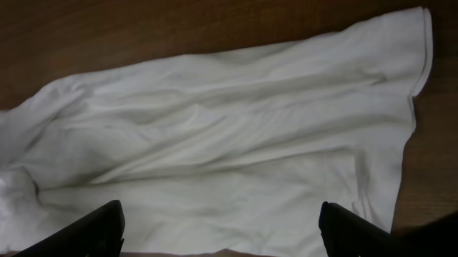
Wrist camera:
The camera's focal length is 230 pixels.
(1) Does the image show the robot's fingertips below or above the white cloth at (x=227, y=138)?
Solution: below
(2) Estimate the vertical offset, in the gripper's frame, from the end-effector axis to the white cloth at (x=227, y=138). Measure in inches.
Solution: down 1.7
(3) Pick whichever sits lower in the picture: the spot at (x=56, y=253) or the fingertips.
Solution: the spot at (x=56, y=253)
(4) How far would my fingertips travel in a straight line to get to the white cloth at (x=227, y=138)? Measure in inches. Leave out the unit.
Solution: 6.3
